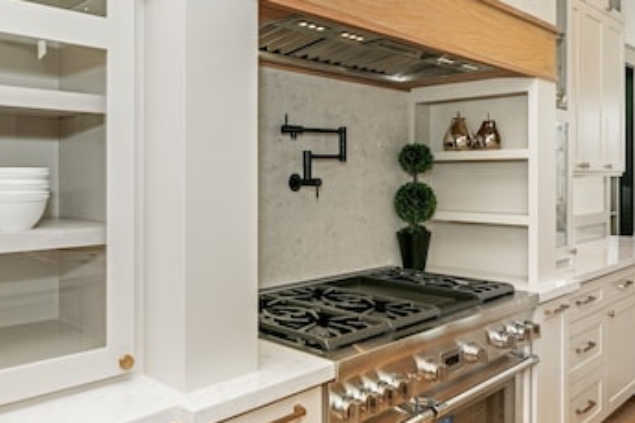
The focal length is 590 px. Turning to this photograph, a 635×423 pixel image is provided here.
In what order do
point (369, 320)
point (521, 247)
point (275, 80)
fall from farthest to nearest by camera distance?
point (521, 247) → point (275, 80) → point (369, 320)

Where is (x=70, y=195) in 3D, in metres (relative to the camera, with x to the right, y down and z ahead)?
(-0.57, -0.04, 1.33)

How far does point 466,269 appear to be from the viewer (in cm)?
278

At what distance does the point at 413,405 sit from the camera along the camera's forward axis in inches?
70.7

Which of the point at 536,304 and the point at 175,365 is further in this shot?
the point at 536,304

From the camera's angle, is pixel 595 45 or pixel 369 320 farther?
pixel 595 45

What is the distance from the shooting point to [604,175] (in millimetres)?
3956

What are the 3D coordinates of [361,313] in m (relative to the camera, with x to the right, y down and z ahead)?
(0.13, 0.32, 1.88)

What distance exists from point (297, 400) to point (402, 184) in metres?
1.52

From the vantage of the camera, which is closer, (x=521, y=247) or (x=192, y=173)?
(x=192, y=173)

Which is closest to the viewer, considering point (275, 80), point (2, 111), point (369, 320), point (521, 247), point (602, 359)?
point (2, 111)

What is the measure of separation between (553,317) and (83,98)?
6.87ft

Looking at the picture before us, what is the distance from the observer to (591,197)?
4.03 m

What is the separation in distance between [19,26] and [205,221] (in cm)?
56

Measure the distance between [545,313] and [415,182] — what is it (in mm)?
762

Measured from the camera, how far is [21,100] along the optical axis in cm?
115

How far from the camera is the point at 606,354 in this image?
320 cm

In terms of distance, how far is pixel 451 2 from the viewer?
199 centimetres

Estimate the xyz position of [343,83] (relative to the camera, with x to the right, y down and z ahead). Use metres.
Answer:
(0.10, -0.53, 2.41)

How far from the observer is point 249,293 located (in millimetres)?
1390

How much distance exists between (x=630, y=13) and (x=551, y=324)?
3.77 meters

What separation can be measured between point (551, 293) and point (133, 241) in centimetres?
179

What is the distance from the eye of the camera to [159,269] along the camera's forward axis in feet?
4.30
